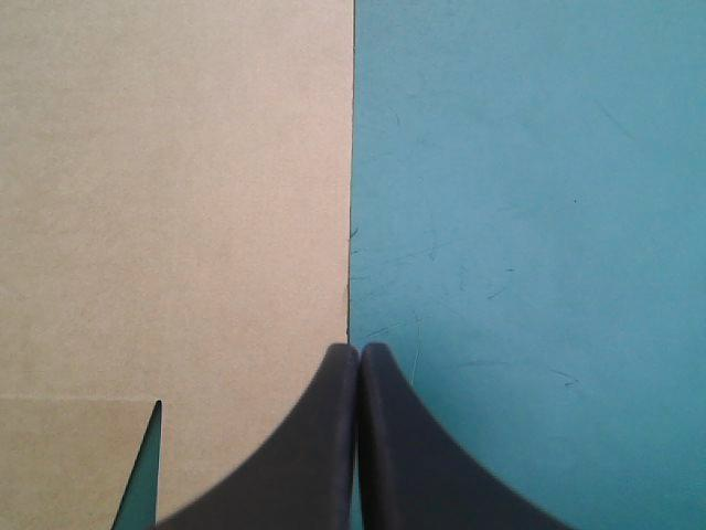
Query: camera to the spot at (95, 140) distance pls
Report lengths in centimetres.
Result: 33.2 centimetres
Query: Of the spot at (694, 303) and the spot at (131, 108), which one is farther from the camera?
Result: The spot at (131, 108)
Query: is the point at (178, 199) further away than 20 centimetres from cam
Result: Yes
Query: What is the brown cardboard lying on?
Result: The brown cardboard is lying on a blue-green surface.
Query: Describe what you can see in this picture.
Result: A piece of plain brown cardboard with a slit at the bottom covers the left side of a scuffed blue-green surface, and your dark gripper fingers point up from the bottom edge.
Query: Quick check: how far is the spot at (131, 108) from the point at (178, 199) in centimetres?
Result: 6.7 centimetres
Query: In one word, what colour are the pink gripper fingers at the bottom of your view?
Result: Black
